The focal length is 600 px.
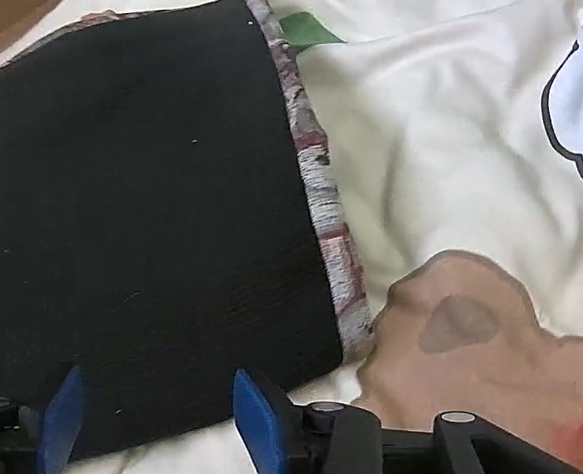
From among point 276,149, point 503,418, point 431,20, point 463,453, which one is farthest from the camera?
point 431,20

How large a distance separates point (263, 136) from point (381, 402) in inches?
4.85

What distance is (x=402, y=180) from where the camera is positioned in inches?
10.84

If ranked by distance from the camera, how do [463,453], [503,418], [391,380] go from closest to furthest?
[463,453]
[503,418]
[391,380]

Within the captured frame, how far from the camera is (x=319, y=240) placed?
0.235 metres

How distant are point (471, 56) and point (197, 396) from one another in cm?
20.7

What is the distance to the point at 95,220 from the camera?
11.07 inches

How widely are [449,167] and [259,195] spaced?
0.087 meters

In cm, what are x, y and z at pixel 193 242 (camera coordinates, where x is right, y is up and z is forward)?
(-4.2, -0.2, 25.6)

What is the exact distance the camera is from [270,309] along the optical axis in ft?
0.772

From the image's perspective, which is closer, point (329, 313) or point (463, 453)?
point (463, 453)

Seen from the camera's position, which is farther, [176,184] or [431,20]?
[431,20]

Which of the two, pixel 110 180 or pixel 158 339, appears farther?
pixel 110 180

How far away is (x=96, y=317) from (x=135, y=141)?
92 millimetres

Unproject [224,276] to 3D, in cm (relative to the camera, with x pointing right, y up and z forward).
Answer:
(-2.7, -1.6, 24.5)

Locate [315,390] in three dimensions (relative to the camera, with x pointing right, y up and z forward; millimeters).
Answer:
(10, -60, 233)

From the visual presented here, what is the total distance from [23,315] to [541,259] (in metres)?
0.237

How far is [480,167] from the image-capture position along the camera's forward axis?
0.260 meters

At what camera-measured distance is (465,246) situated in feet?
0.792

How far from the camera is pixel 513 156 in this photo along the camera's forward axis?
0.850ft

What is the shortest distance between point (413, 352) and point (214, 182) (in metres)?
0.111

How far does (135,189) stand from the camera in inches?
11.05

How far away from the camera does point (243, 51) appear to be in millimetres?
315
